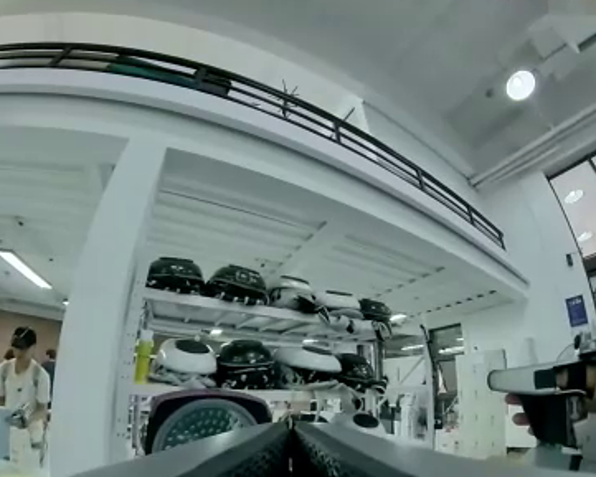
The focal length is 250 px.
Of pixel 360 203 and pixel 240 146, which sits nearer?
pixel 240 146

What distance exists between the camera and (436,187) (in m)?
3.402

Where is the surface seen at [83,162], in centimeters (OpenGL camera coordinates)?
(-133.6, 56.2, -131.8)

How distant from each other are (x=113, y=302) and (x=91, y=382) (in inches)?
12.56

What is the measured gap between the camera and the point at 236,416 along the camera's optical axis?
1.372 ft

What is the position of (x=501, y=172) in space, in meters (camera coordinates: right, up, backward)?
(4.121, 1.566, -4.489)

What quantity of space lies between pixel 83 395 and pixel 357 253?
279.9cm

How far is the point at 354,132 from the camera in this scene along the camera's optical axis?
2736 millimetres

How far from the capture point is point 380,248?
2.819 metres

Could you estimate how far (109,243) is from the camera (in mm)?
927

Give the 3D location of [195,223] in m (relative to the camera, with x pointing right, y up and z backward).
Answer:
(-1.010, 0.175, -2.414)

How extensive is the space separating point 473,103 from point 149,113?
543.7 cm

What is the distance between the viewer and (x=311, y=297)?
139.8 centimetres

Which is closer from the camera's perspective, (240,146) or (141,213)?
(141,213)

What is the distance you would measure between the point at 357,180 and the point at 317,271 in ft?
5.470

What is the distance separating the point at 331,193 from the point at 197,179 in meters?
0.879

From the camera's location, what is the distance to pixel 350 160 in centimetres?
188.2

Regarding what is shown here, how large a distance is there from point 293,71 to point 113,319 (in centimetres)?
377.1

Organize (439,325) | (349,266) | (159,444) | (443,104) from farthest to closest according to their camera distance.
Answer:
1. (439,325)
2. (443,104)
3. (349,266)
4. (159,444)

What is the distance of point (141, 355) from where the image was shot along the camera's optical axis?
89.0 centimetres

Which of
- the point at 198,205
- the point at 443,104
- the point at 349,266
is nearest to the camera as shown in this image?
the point at 198,205

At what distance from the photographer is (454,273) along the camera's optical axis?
3166mm
